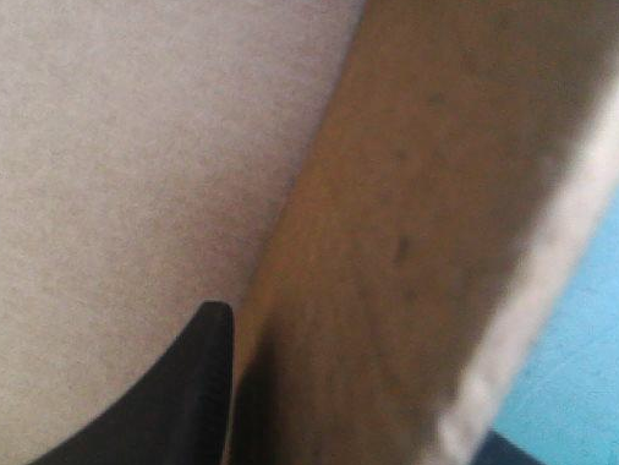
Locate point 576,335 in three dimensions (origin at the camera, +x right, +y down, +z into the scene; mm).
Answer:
(63, 24, 151)

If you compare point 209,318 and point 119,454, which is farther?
point 209,318

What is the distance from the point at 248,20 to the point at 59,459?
4.00 inches

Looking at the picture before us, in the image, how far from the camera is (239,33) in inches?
5.42

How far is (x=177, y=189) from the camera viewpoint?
150 mm

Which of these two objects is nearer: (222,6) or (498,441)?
(498,441)

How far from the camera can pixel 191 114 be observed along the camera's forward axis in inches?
5.67

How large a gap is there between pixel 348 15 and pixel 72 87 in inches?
2.72

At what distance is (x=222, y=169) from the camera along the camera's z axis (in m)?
0.147

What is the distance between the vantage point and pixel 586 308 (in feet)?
0.486

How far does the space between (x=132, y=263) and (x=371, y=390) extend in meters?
0.108

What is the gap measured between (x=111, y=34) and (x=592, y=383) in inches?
5.63

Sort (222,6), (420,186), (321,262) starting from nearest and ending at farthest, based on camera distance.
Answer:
(420,186)
(321,262)
(222,6)

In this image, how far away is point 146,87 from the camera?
14.3cm

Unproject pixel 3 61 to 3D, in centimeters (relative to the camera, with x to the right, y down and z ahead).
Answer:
(-7.6, -4.2, 14.5)

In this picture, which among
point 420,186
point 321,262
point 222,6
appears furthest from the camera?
point 222,6

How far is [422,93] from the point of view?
7.6cm

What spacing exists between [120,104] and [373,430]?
11.2 centimetres

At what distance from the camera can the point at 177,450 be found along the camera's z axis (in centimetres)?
7.3

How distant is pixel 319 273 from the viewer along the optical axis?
94 mm

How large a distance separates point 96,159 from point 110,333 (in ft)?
0.156

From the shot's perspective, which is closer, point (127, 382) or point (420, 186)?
point (420, 186)

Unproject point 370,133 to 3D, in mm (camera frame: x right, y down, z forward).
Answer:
(9, -15, 93)
